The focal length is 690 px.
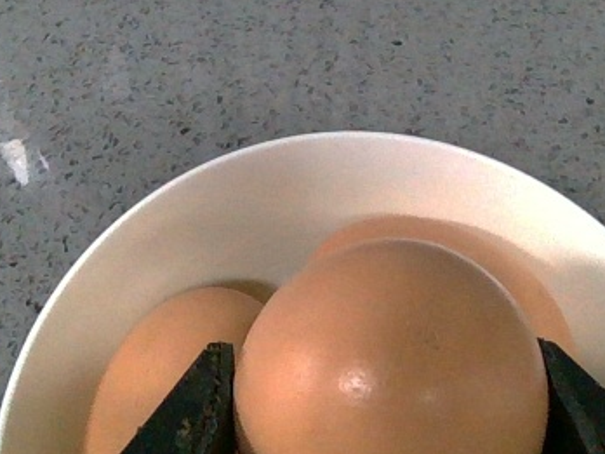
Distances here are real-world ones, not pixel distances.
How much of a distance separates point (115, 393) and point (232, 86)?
0.116 metres

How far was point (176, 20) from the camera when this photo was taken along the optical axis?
22.6cm

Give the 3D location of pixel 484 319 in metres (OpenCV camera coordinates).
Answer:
(0.022, 0.011, 0.082)

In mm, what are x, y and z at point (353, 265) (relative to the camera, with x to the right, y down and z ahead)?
(6, 5, 86)

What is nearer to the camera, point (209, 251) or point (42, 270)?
point (209, 251)

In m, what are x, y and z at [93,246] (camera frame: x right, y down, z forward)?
(-0.038, 0.003, 0.125)

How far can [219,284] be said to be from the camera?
14.0 centimetres

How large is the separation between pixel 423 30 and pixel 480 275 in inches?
5.92

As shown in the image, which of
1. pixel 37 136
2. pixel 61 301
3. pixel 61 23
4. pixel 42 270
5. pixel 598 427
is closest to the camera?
pixel 598 427

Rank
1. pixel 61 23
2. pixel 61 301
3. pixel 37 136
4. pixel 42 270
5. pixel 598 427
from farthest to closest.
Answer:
pixel 61 23
pixel 37 136
pixel 42 270
pixel 61 301
pixel 598 427

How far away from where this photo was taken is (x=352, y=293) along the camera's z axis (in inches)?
3.25

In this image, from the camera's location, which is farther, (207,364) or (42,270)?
(42,270)

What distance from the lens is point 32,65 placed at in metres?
0.217

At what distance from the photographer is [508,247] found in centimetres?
13.4

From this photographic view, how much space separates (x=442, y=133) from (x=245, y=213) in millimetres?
82

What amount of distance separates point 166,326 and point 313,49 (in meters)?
0.121

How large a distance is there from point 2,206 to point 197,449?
13.8cm

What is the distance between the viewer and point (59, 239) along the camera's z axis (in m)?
0.184

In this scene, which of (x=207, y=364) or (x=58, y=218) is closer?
(x=207, y=364)

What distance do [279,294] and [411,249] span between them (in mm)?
18

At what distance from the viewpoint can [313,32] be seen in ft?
0.727

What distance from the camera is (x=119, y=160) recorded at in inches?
7.74

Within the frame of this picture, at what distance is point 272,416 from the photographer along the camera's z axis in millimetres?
82
